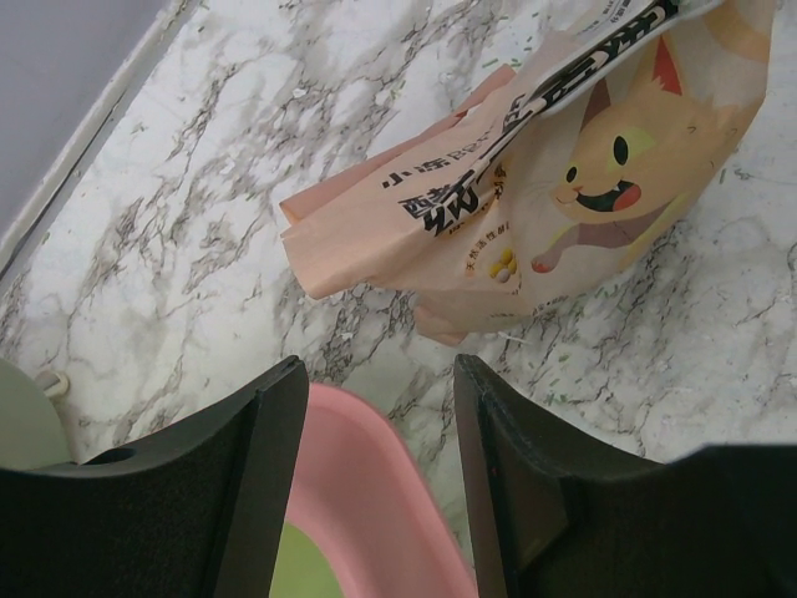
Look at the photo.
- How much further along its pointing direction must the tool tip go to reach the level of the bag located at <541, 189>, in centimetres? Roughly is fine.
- Looks like 11 centimetres.
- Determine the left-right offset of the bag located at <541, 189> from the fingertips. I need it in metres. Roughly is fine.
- That's 0.07 metres to the right.
